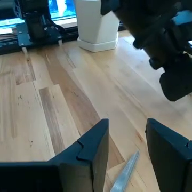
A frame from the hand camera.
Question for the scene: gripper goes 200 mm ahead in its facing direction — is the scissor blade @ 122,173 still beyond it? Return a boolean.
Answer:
false
